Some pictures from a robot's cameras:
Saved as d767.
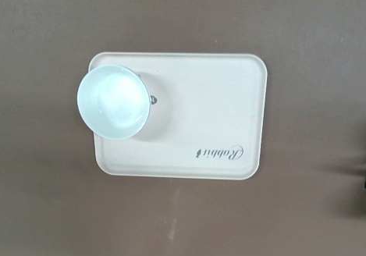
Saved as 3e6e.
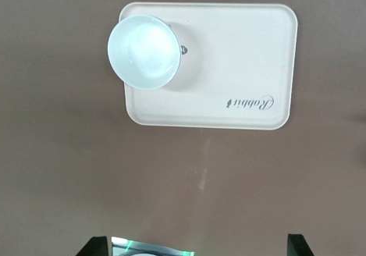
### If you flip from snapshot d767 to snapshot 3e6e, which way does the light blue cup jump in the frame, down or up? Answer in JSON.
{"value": "up"}

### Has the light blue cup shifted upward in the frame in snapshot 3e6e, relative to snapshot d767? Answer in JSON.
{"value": "yes"}

